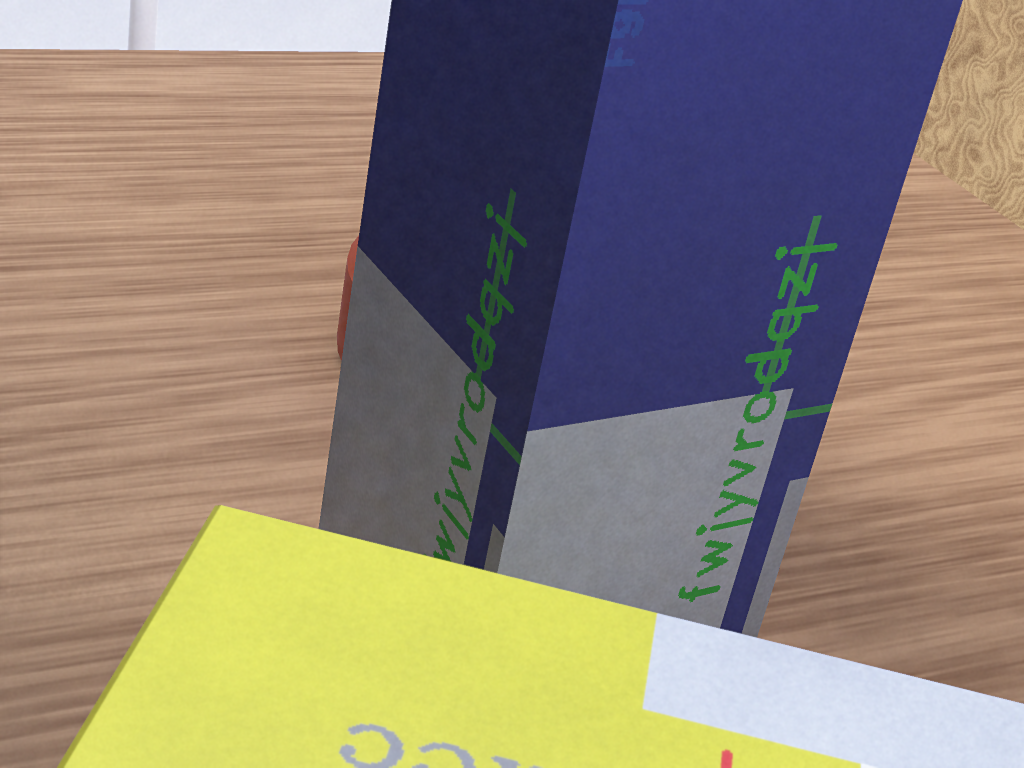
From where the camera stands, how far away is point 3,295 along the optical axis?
489mm

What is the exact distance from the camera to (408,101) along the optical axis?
285 mm

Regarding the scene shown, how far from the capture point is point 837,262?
28.0 cm

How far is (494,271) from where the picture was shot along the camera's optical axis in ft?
0.875

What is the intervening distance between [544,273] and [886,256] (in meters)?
0.403

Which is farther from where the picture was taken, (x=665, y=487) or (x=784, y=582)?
(x=784, y=582)

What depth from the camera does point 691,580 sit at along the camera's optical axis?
308mm

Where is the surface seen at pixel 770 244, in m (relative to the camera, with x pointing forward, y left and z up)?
(0.269, -0.043, 0.023)

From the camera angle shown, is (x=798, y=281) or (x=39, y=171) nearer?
(x=798, y=281)

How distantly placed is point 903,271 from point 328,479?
346 millimetres

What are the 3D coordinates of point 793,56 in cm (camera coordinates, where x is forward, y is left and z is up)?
(24.9, -4.4, 5.1)

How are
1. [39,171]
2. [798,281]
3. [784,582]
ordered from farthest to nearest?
[39,171]
[784,582]
[798,281]

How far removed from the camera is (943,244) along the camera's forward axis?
65.0 centimetres

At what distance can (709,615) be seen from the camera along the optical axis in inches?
12.46

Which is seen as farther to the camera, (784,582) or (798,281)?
(784,582)

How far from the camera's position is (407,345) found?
29.8cm

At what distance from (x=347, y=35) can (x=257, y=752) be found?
10.830 ft

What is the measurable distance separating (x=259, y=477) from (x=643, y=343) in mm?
190

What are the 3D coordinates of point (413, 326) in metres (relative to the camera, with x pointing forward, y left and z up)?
(0.295, 0.018, 0.011)

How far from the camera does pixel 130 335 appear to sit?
0.482m

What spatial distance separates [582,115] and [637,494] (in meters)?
0.077

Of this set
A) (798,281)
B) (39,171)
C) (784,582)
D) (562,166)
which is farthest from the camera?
(39,171)

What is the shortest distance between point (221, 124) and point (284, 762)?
1.725 feet
